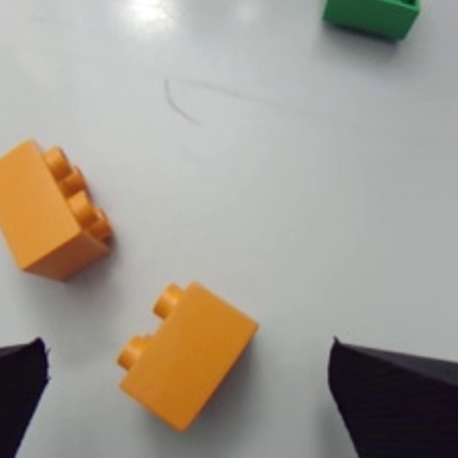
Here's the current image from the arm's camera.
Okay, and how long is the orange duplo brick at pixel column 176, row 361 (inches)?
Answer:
Around 1.1 inches, longest side.
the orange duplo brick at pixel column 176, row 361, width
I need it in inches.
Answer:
Just about 0.7 inches.
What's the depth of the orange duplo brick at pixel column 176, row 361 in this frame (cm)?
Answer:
Looks like 9.8 centimeters.
